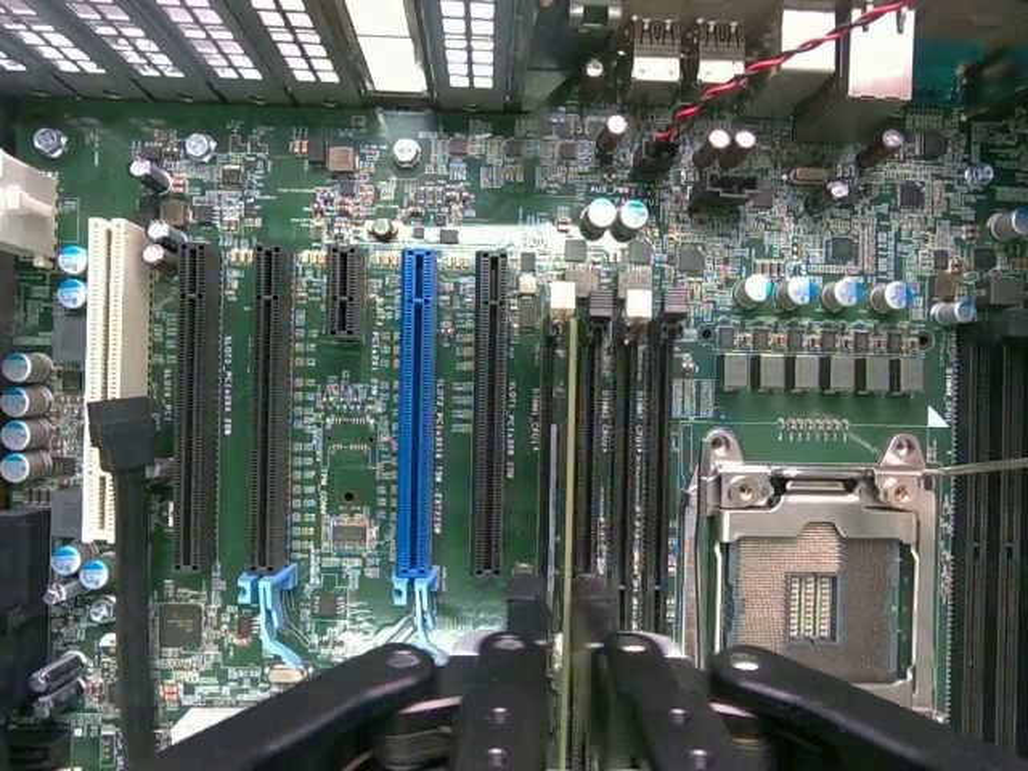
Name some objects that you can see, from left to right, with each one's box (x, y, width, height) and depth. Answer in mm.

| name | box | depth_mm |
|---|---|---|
| green computer motherboard | [14, 100, 1014, 640] | 171 |
| black flat cable | [87, 397, 69, 372] | 159 |

